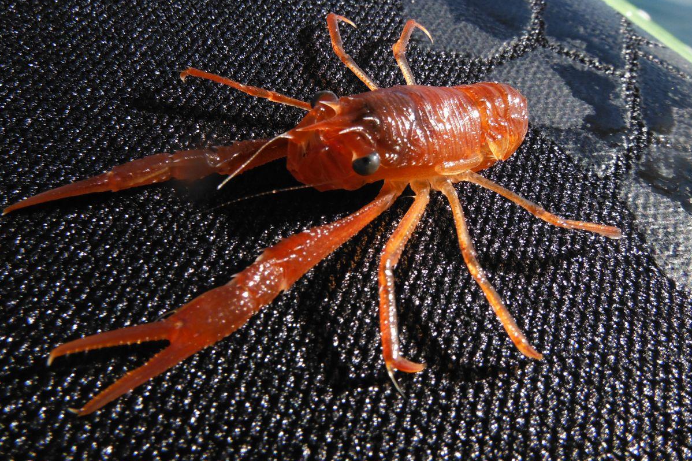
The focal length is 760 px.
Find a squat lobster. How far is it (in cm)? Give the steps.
Position in the image: (333, 163)
Edge pixels: (49, 358), (524, 108)
Size in the image = sqrt((524 - 49)**2 + (358 - 108)**2) = 537 px
Real size ~ 8.0 cm
Depth = focal length * real size / size in the image = 760 * 8.0 / 537 = 11.3 cm
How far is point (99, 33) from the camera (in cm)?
13.1
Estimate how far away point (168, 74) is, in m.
0.13
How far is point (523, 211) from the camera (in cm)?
12.2
